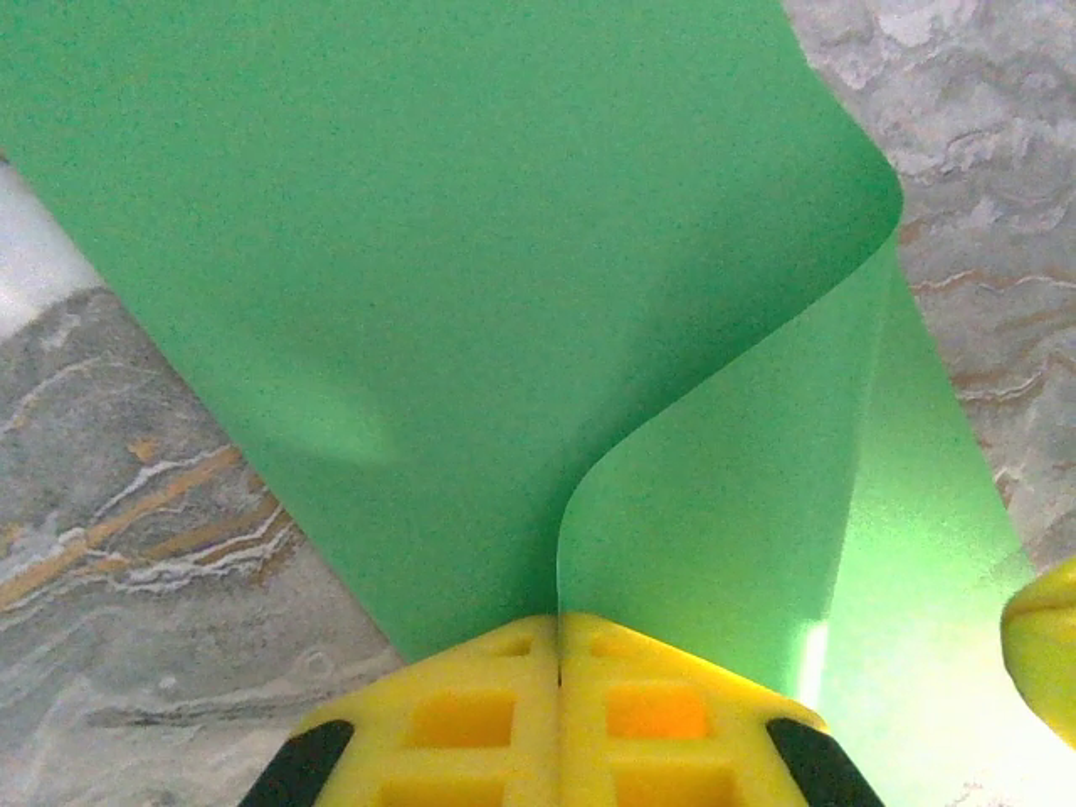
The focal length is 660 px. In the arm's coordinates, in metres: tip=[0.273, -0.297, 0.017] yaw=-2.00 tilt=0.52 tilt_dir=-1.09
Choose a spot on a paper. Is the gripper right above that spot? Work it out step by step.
Paper: pixel (506, 286)
Spot straight below the gripper: (551, 648)
Offset right in the picture ≈ -0.007 m
Offset up in the picture ≈ 0.052 m
Picture right, in the arm's axes = (cos(yaw), sin(yaw)) = (cos(-2.00), sin(-2.00)) = (-0.416, -0.909)
Picture up, in the arm's axes = (-sin(yaw), cos(yaw)) = (0.909, -0.416)
Move = offset right × picture right + offset up × picture up = -0.007 × (-0.416, -0.909) + 0.052 × (0.909, -0.416) = (0.050, -0.015) m
New position = tip + move = (0.273, -0.297) + (0.050, -0.015) = (0.323, -0.312) m
Length of the move = √(0.050² + (-0.015)²) = 0.052 m
Lined up (within 0.02 m)? 0.052 ≥ 0.02, so no
